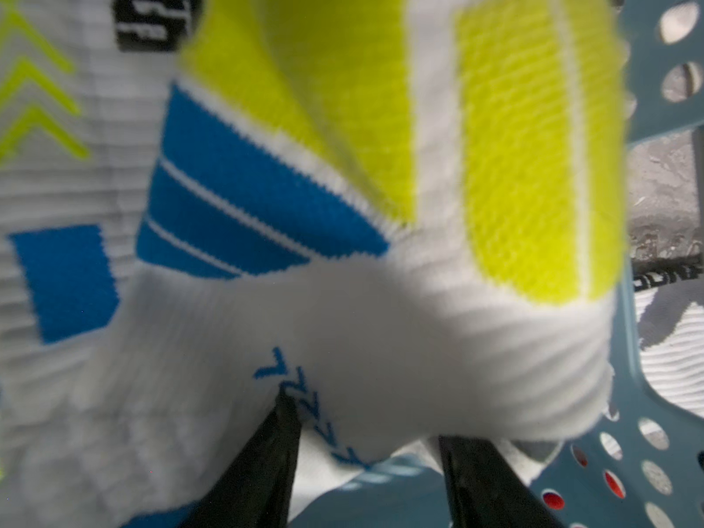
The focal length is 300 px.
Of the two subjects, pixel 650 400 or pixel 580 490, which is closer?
pixel 650 400

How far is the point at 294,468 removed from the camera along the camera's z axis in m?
0.087

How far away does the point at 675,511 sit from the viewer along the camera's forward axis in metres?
0.093

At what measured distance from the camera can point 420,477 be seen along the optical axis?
5.65 inches

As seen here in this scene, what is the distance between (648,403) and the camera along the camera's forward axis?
0.095 m

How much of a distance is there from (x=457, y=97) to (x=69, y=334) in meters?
0.108

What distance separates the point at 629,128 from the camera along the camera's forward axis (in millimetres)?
84

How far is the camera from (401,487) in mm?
142

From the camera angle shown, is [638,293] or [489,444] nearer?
[489,444]

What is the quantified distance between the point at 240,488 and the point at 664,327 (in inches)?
8.36

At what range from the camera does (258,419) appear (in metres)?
0.092

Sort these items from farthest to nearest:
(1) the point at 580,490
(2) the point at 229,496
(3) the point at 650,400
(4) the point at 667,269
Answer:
(4) the point at 667,269 > (1) the point at 580,490 > (3) the point at 650,400 > (2) the point at 229,496

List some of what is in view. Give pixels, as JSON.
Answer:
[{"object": "ribbed white sock", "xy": [367, 320]}]

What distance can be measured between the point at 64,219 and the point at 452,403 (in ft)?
0.338

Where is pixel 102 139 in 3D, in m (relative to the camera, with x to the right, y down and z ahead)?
(-0.062, -0.029, 0.077)

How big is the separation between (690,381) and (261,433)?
23.2 centimetres

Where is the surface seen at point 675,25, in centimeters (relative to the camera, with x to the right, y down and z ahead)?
(8.5, -5.9, 6.9)

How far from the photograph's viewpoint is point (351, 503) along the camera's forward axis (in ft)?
0.461
